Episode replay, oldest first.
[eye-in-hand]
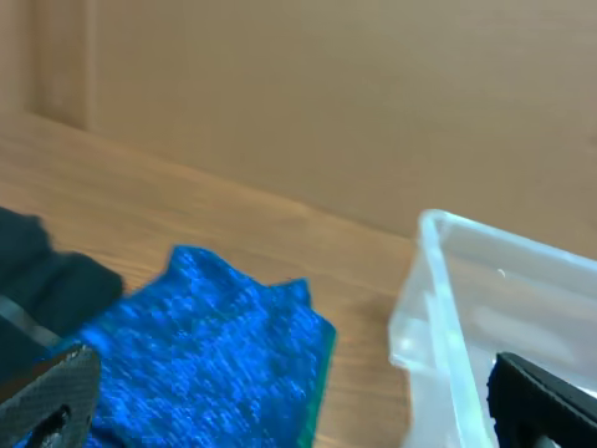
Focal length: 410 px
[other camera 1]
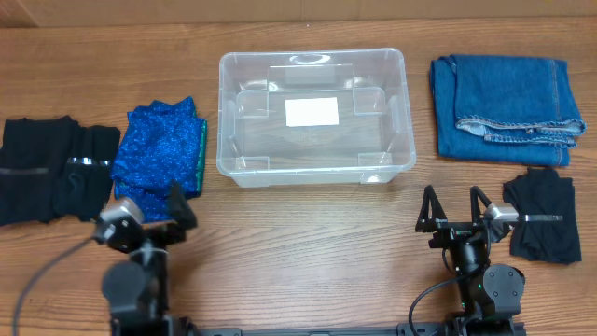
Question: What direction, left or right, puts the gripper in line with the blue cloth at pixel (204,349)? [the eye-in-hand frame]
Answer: Left.

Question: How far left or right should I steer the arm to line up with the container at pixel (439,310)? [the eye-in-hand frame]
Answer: Right by 10.1 cm.

